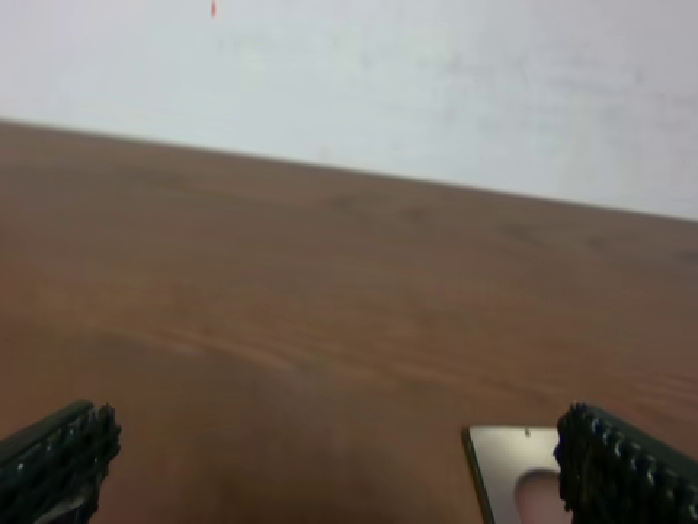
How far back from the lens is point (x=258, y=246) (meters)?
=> It's roughly 0.44 meters from the lens.
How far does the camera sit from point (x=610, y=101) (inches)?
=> Depth: 21 inches.
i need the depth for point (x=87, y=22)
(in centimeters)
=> I'd say 55 centimeters.
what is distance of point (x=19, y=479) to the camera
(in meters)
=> It's 0.07 meters away.
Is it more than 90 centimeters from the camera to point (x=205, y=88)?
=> No
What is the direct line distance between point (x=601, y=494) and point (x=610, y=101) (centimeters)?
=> About 57 centimeters.
